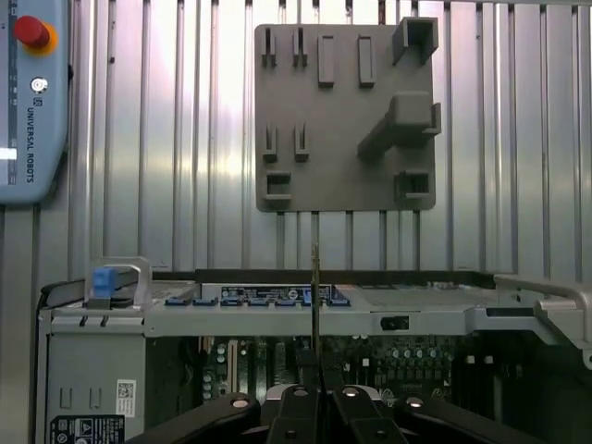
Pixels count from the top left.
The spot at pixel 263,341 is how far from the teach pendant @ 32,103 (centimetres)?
35.3 centimetres
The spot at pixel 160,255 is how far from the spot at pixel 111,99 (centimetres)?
19.0 centimetres
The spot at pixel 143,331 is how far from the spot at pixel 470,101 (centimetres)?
42.8 centimetres
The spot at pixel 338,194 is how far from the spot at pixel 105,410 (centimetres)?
29.7 centimetres
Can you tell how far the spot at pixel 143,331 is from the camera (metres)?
0.247 metres
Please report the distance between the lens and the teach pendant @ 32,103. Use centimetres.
38.3 centimetres
